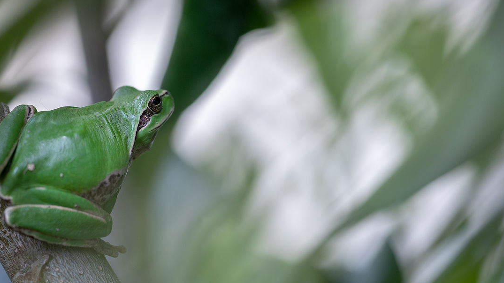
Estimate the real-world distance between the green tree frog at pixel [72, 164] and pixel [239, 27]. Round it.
around 4 cm
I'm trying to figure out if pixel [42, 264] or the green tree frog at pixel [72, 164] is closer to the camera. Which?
pixel [42, 264]
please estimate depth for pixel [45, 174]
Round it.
around 12 cm
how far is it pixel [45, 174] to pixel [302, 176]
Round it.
around 5 cm
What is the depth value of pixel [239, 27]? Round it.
around 12 cm
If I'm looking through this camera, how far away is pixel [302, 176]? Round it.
around 12 cm
